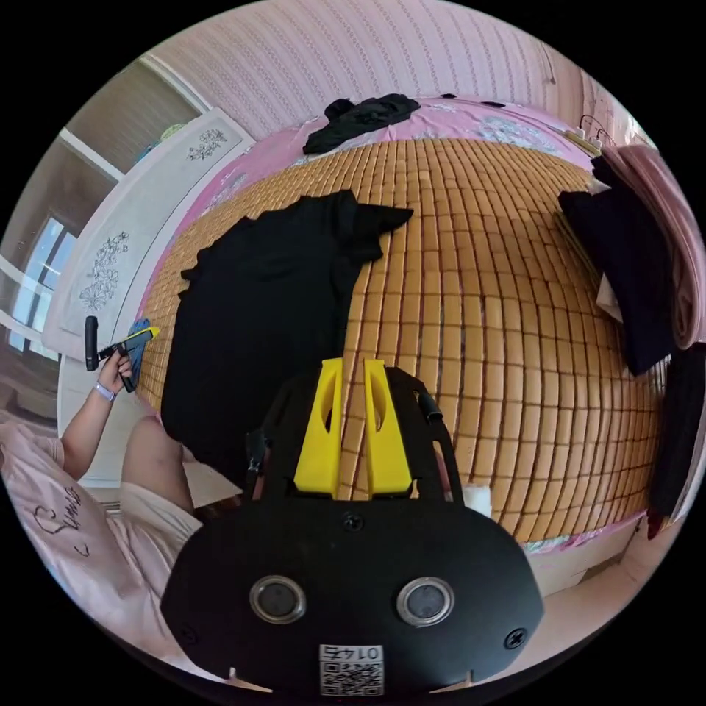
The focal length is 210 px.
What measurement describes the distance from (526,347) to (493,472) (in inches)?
4.77

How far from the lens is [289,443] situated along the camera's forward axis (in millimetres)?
70

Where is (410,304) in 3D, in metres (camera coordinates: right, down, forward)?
(0.064, -0.059, 0.210)

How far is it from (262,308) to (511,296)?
321 millimetres

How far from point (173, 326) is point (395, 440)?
0.566 metres

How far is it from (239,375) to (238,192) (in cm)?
71.2

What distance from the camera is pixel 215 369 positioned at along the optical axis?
0.941 feet

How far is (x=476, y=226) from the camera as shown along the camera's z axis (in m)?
0.206

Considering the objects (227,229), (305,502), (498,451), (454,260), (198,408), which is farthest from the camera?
(227,229)

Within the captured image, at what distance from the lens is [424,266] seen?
8.56 inches

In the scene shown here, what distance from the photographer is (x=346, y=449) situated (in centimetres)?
19.4

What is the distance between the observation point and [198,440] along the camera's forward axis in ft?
0.899

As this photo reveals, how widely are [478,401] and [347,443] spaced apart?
130mm

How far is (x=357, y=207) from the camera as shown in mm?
280

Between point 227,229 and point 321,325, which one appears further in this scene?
point 227,229

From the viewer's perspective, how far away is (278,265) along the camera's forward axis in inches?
11.85

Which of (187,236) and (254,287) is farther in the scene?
(187,236)

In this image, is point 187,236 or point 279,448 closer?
point 279,448

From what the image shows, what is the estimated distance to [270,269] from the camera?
304 millimetres

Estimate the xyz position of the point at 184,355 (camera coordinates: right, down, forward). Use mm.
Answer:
(-333, -9, 334)

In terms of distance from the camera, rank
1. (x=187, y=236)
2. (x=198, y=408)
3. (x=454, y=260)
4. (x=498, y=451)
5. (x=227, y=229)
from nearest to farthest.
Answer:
1. (x=498, y=451)
2. (x=454, y=260)
3. (x=198, y=408)
4. (x=227, y=229)
5. (x=187, y=236)

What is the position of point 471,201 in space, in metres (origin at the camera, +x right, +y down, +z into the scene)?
(0.178, -0.232, 0.217)

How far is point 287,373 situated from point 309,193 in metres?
0.377
